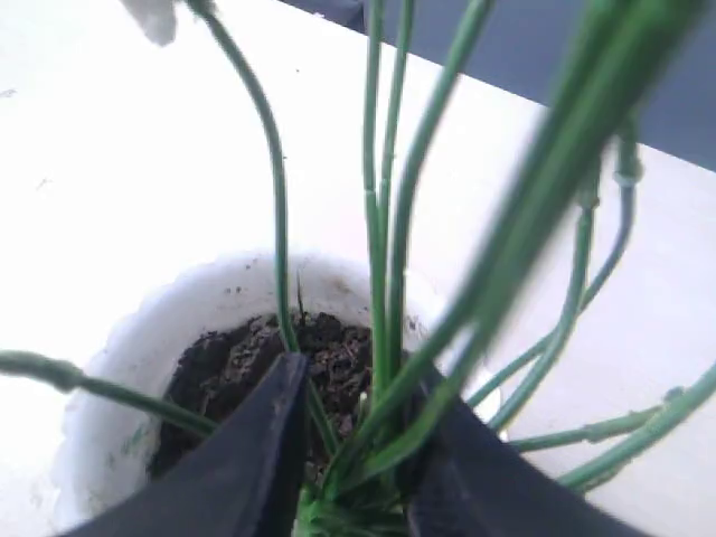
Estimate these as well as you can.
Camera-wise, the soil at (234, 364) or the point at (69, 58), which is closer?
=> soil at (234, 364)
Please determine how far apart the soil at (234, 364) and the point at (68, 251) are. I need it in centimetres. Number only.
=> 16.5
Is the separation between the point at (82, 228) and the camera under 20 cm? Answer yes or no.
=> No
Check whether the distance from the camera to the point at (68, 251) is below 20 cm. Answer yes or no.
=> No
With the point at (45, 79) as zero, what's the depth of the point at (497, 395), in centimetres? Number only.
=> -24.4
